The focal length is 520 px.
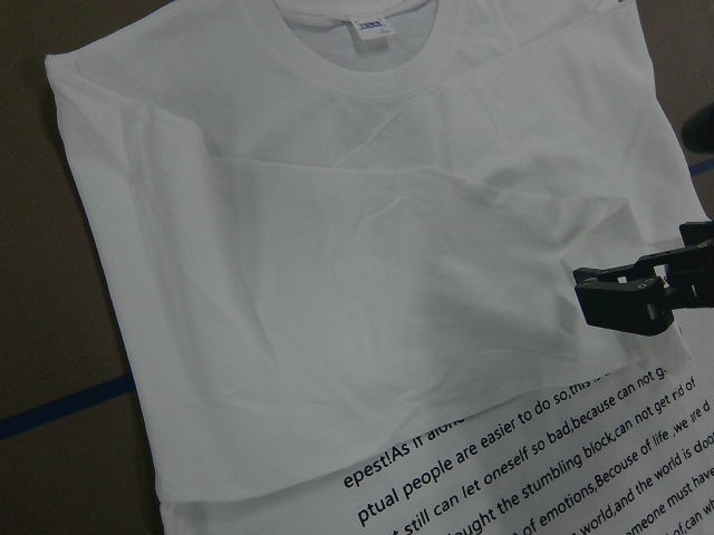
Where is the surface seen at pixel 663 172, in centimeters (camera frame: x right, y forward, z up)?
(26.4, 44.8, 8.5)

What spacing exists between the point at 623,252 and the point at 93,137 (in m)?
0.400

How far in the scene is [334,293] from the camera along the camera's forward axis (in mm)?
343

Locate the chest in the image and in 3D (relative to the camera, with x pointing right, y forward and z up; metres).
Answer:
(369,280), at (0.008, 0.352, -0.007)

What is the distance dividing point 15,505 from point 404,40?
15.69 inches

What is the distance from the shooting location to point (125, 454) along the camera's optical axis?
287 millimetres

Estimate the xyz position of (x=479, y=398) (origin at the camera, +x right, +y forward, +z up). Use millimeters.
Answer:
(85, 362, -89)

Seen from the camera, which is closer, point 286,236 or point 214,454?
point 214,454

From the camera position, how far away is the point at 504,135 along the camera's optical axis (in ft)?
1.372

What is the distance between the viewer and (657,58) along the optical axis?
50.7cm

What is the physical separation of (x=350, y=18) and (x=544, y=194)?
0.205m

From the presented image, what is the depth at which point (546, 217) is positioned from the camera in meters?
0.413

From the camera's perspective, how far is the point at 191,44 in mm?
350

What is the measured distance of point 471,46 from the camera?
1.412 feet

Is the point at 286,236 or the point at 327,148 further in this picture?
the point at 327,148

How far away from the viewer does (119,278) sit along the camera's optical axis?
0.997ft

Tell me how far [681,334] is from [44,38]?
1.698 feet

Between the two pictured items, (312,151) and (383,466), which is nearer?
(383,466)
